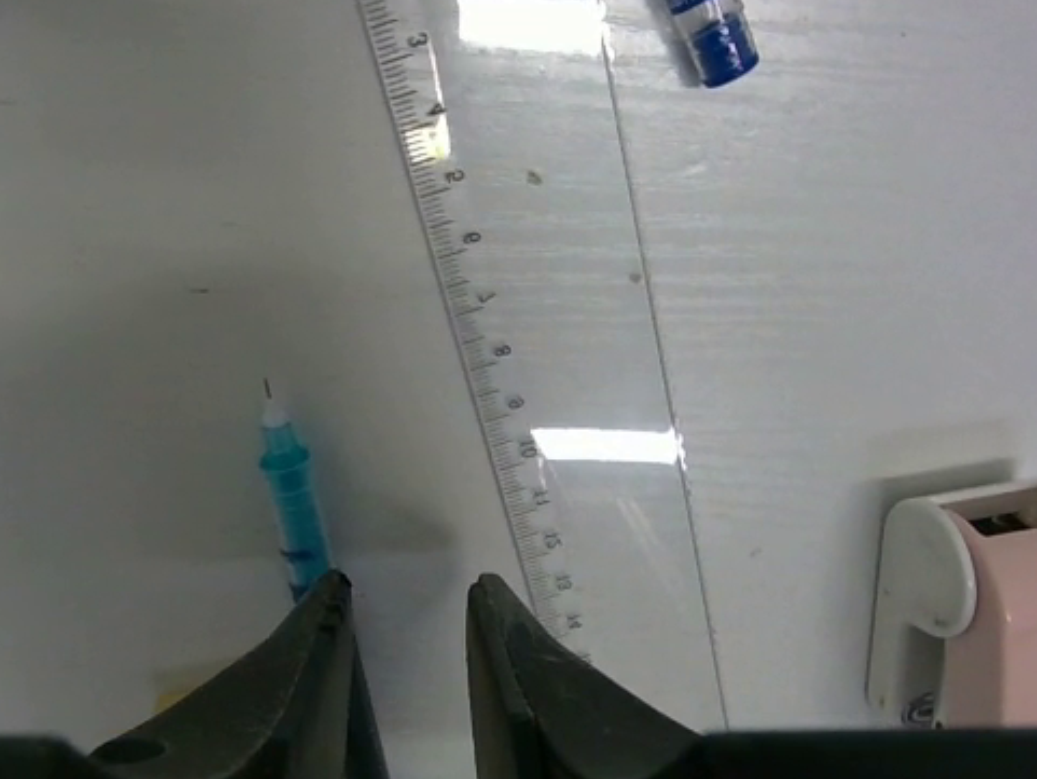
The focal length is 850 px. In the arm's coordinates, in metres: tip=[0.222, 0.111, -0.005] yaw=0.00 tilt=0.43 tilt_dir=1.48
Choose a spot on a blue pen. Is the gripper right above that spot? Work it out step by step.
Blue pen: pixel (287, 465)
Spot straight below the gripper: (405, 554)
Gap right in the image ≈ -0.021 m
Gap up in the image ≈ 0.020 m
Image right, in the arm's axes = (cos(yaw), sin(yaw)) = (cos(0.00), sin(0.00)) = (1.000, 0.000)
Image up, in the arm's axes = (-sin(yaw), cos(yaw)) = (0.000, 1.000)
Move = gap right · image right + gap up · image up = -0.021 · (1.000, 0.000) + 0.020 · (0.000, 1.000) = (-0.021, 0.020) m
New position = tip + move = (0.222, 0.111) + (-0.021, 0.020) = (0.201, 0.131) m
Distance to move = √((-0.021)² + 0.020²) = 0.029 m
Lined up (within 0.02 m)? 0.029 ≥ 0.02, so no
